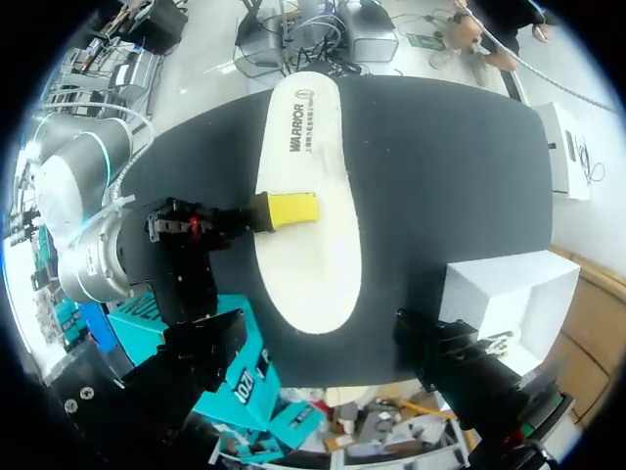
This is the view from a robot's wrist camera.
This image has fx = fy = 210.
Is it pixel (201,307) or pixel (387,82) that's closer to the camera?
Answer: Between pixel (201,307) and pixel (387,82), the one more in the foreground is pixel (201,307).
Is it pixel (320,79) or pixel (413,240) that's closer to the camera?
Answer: Between pixel (320,79) and pixel (413,240), the one more in the foreground is pixel (320,79).
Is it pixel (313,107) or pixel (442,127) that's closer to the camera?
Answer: Between pixel (313,107) and pixel (442,127), the one more in the foreground is pixel (313,107).
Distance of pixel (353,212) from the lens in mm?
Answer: From the viewpoint of this photo, pixel (353,212) is 162 millimetres away.
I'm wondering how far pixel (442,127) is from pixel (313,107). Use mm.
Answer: The Euclidean distance from pixel (313,107) to pixel (442,127) measures 271 millimetres.
